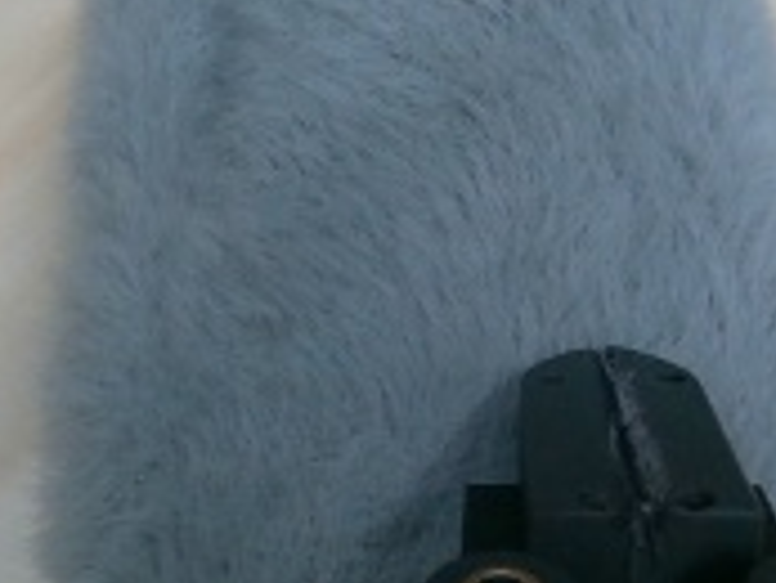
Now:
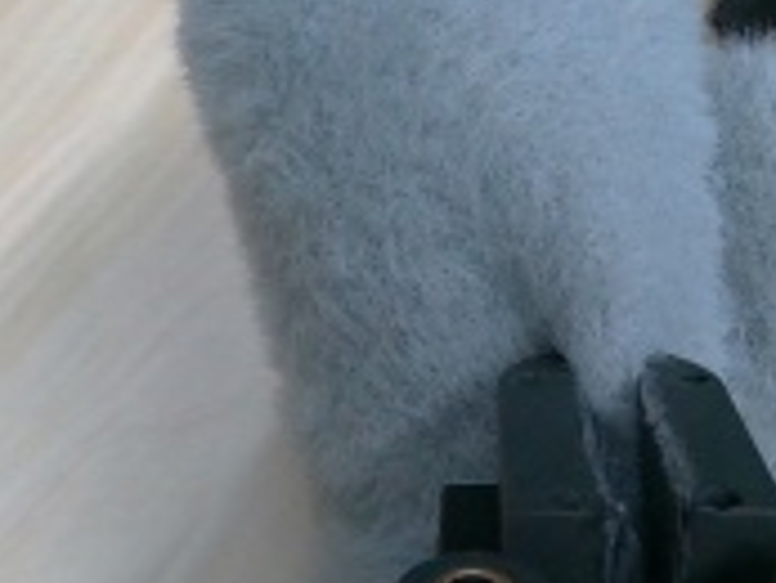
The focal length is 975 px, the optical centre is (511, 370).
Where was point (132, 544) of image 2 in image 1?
out of view
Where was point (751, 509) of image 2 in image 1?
on the gripper
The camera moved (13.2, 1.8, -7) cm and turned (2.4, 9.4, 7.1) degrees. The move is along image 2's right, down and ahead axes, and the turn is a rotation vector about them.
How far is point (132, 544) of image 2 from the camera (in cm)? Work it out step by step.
Match in image 1: out of view, so can't triangulate
Depth by eye ≈ 19.6 cm
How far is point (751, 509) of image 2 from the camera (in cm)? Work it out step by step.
Match in image 1: it moves with the camera, so can't triangulate
Depth by eye ≈ 7.8 cm
